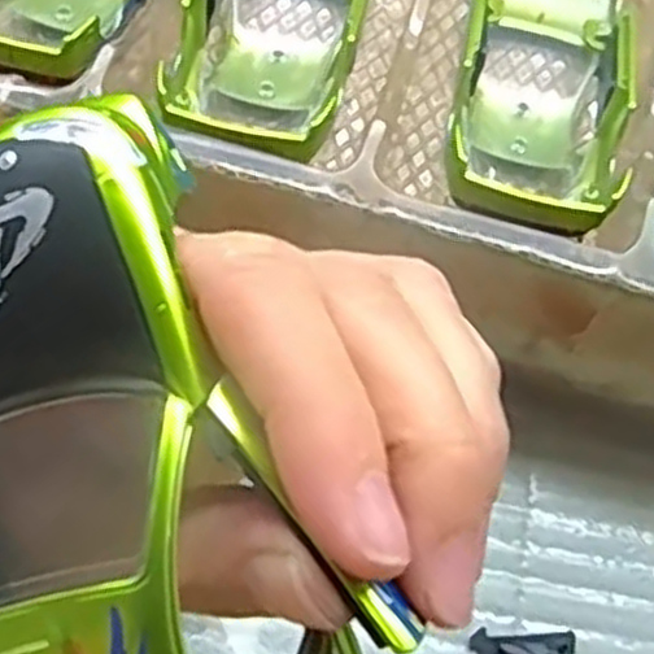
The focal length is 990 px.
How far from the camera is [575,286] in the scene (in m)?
0.27

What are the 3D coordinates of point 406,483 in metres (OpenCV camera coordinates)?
(0.010, 0.019, 0.119)

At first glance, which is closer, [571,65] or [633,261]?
[633,261]

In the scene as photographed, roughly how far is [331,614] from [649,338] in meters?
0.19

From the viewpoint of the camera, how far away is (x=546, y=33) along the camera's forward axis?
338 millimetres

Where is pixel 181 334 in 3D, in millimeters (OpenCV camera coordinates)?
(-18, 1, 119)

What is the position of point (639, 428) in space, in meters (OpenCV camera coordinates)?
(0.111, 0.036, 0.353)

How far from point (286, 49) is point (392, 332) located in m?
0.23

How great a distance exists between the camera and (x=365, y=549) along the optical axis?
4.35 inches

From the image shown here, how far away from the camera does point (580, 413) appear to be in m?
0.35

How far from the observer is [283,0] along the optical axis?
34.1 cm

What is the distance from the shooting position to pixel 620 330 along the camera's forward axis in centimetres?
27.8

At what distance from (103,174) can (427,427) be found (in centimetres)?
5.0

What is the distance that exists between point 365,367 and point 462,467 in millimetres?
17

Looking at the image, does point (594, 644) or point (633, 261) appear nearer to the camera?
point (633, 261)

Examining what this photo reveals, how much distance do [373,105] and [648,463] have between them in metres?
0.16

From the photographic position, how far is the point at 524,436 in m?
0.35

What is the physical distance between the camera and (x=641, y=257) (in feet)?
0.88

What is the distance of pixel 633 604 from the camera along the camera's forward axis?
329mm

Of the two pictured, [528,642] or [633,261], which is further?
[528,642]

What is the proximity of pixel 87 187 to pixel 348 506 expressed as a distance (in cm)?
5.0
